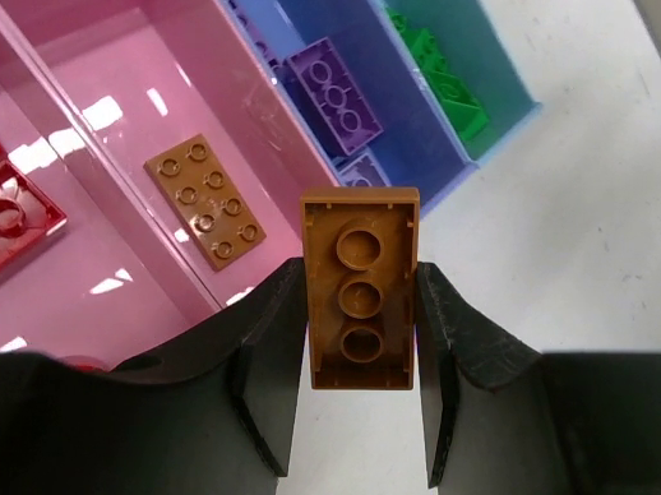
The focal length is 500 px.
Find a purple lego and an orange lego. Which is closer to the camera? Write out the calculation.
Purple lego: at (351, 125), depth ≈ 29.6 cm
Orange lego: at (359, 230), depth ≈ 13.9 cm
Compare the depths: 13.9 < 29.6
Closer to the camera: orange lego
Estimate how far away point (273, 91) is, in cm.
21.6
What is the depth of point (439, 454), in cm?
8.8
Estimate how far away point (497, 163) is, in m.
0.39
